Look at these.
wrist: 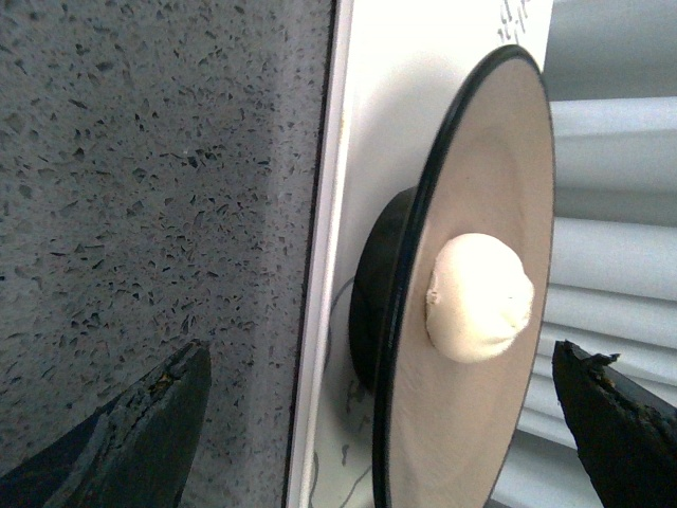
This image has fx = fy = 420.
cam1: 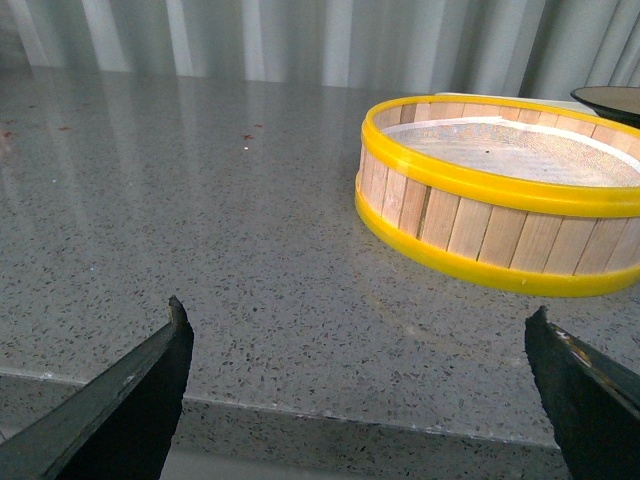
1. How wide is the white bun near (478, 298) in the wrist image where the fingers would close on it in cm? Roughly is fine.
approximately 4 centimetres
